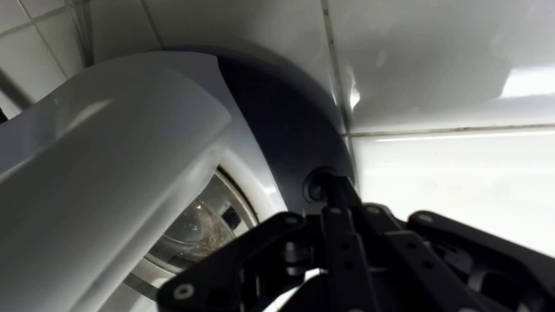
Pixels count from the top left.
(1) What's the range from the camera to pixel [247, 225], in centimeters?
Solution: 18.6
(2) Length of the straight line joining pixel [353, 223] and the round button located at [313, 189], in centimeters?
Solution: 6.0
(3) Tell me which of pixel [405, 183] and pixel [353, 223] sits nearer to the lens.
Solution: pixel [353, 223]
